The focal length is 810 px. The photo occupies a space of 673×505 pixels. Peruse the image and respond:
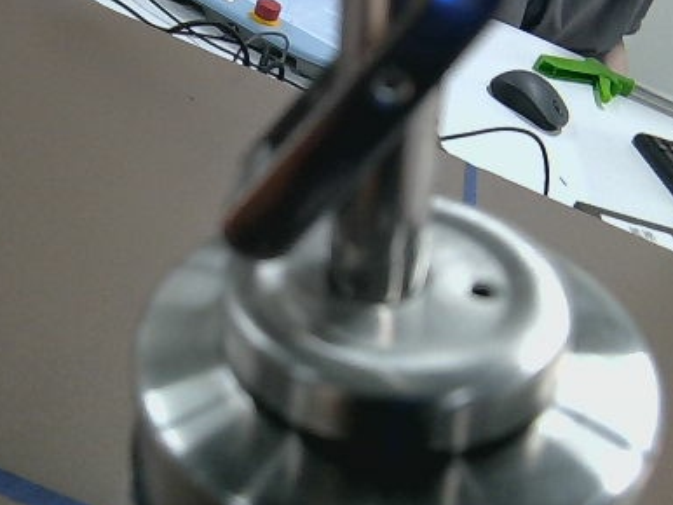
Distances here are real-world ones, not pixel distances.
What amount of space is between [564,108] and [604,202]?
0.562 ft

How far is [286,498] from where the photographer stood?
12.7cm

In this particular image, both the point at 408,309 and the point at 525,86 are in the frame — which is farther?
the point at 525,86

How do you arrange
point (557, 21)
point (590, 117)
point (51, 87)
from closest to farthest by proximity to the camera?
point (51, 87) → point (590, 117) → point (557, 21)

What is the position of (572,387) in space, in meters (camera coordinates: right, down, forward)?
(0.040, 0.023, 0.142)

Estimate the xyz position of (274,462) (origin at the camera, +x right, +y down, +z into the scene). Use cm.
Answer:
(-1.0, 3.4, 13.1)

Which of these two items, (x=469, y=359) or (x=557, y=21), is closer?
(x=469, y=359)

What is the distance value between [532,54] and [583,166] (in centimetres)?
30.3

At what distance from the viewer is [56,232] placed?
40.9 cm

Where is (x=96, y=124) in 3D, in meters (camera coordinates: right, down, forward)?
(-0.150, -0.080, 0.491)

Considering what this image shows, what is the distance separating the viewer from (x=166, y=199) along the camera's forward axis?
18.24 inches

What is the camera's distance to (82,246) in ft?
1.34

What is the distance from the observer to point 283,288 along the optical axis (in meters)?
0.14

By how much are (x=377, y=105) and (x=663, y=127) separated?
1.16 m

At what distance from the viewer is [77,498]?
1.017 ft

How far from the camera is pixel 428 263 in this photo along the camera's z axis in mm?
147

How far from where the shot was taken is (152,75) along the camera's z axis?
557 millimetres

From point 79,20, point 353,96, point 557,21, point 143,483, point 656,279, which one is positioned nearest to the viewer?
point 353,96

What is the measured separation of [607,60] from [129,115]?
113.1 centimetres

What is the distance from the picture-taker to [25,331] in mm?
356

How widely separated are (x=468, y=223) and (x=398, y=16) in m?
0.05

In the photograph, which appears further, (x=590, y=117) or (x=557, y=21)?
(x=557, y=21)

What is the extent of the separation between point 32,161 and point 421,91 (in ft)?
1.21
